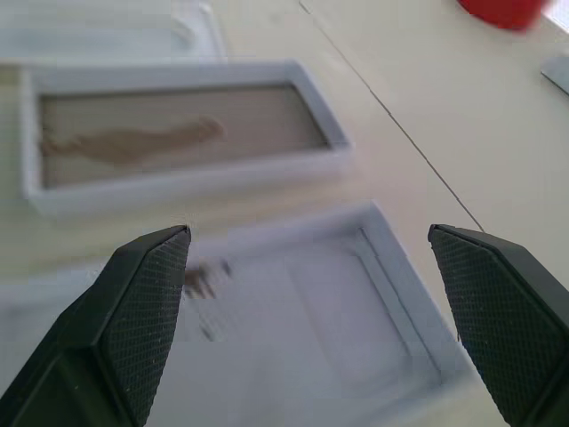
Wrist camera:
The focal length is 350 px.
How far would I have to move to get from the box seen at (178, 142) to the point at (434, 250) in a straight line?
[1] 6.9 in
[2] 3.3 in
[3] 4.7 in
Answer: 1
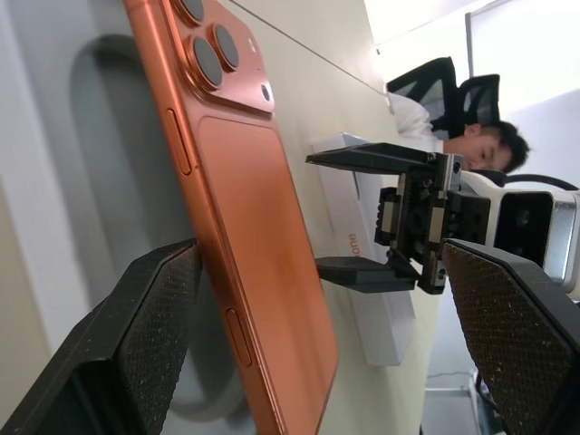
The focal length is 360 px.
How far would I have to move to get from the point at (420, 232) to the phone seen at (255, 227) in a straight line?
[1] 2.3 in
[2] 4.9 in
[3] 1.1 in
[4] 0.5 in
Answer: 2
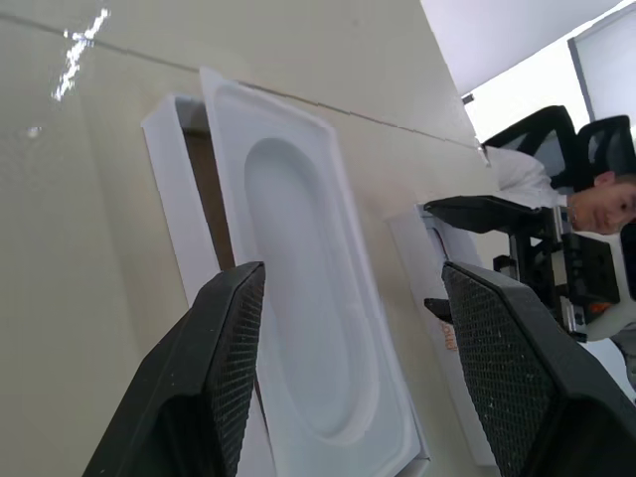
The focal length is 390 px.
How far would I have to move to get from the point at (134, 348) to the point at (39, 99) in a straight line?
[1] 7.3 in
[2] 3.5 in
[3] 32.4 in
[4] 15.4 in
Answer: 2
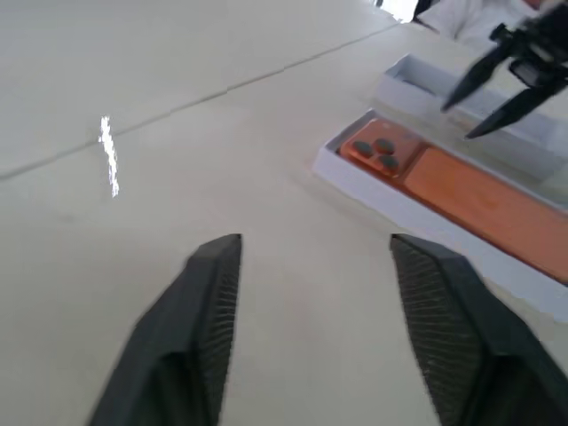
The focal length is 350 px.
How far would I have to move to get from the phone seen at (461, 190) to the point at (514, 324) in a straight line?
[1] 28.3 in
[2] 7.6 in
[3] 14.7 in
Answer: 2
